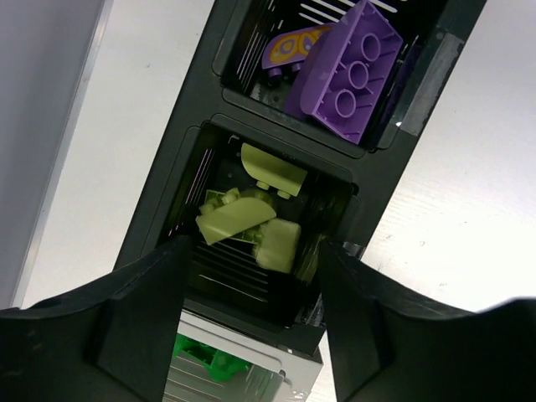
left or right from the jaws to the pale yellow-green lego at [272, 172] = right
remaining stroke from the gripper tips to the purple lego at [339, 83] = 65 mm
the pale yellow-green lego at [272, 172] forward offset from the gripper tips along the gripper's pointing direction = 76 mm
